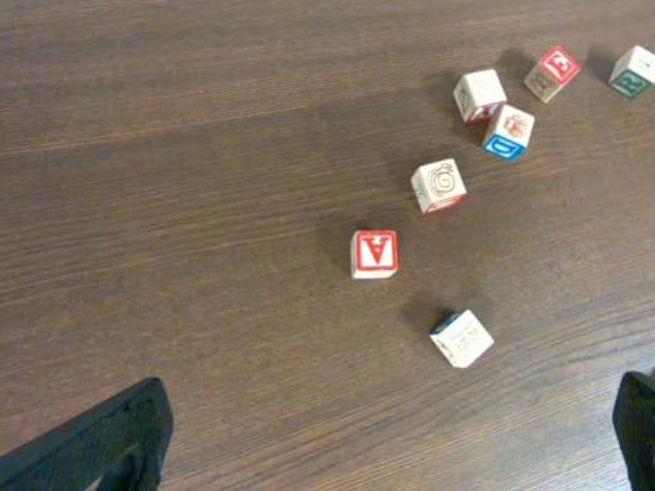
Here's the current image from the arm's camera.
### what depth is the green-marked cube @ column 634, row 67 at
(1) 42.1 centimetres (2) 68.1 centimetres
(1)

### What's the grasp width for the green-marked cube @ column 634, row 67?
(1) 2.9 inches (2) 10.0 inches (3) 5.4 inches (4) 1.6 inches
(4)

